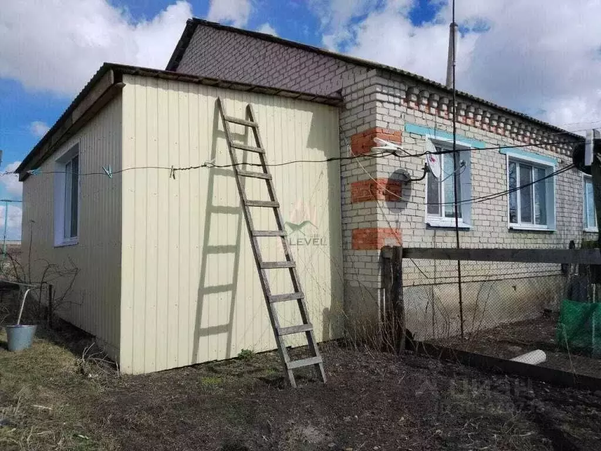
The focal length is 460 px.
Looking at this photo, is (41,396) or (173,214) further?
(173,214)

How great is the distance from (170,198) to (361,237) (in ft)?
8.12

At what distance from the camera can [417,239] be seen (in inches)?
246

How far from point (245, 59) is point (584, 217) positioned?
8.05 m

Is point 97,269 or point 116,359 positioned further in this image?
point 97,269

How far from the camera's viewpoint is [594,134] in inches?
196

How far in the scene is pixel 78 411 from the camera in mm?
3682

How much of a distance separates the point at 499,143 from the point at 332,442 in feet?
20.2

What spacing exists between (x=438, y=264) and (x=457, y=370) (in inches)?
70.0

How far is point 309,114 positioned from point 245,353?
3176 mm

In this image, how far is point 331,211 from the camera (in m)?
6.25

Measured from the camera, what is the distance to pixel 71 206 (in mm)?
7680

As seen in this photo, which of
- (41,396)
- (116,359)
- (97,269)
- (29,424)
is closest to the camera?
(29,424)

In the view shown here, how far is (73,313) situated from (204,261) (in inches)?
116

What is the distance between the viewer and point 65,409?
3719mm

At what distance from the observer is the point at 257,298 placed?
5.54 metres

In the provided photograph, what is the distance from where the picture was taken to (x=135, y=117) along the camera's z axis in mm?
4781

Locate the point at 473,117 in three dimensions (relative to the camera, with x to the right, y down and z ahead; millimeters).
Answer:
(2734, -1703, 7246)

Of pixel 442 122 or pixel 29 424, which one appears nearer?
pixel 29 424

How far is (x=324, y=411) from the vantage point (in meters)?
3.76

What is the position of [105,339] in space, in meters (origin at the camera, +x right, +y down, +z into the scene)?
(-2.21, 1.29, 5.19)

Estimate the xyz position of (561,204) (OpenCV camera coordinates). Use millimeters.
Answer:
(5186, -425, 9086)

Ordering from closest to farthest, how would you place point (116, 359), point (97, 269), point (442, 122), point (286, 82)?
1. point (116, 359)
2. point (97, 269)
3. point (442, 122)
4. point (286, 82)
